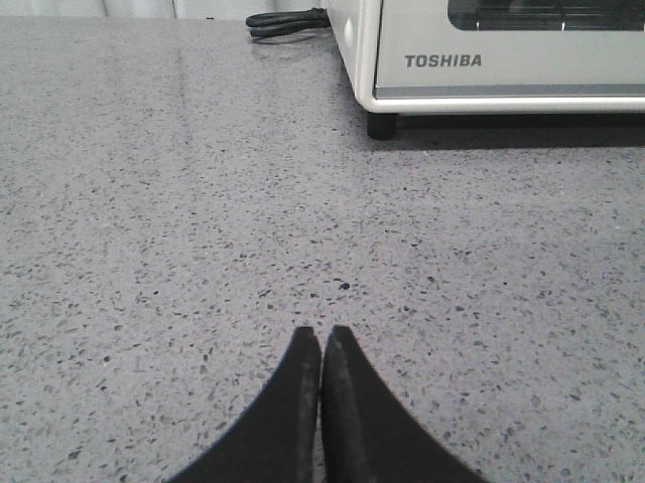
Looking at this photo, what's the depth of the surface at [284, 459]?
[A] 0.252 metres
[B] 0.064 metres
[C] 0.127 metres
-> [B] 0.064 metres
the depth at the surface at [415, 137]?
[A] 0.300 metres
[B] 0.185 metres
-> [A] 0.300 metres
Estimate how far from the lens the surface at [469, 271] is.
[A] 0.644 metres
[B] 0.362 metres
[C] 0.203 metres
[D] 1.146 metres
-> [C] 0.203 metres
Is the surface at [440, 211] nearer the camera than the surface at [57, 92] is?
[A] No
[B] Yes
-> [B] Yes
